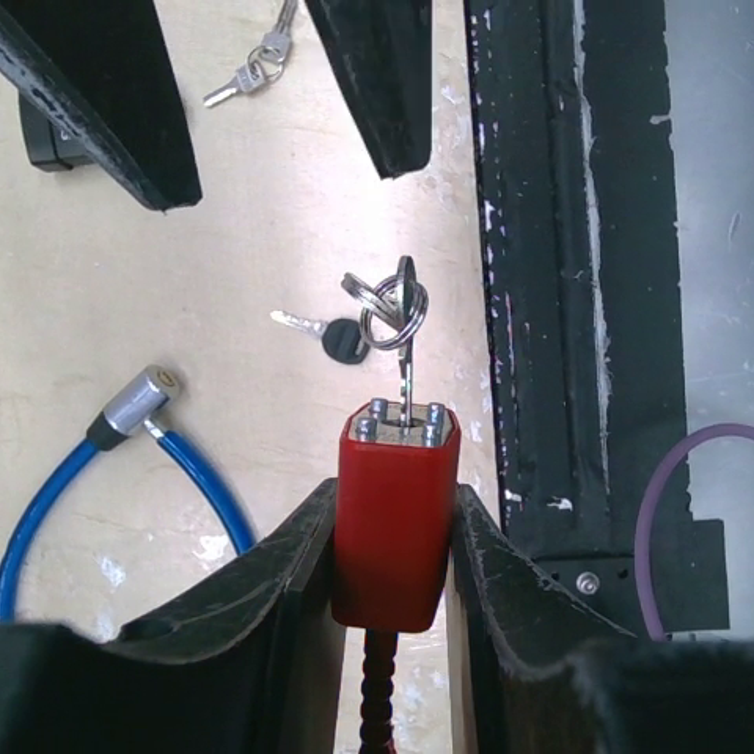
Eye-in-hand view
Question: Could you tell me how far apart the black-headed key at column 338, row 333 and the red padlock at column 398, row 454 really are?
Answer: That's roughly 12.2 inches.

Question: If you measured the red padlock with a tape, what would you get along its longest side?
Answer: around 1.3 inches

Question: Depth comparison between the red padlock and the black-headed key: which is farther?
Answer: The black-headed key is further away.

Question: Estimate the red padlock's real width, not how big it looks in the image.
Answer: Around 0.7 inches across.

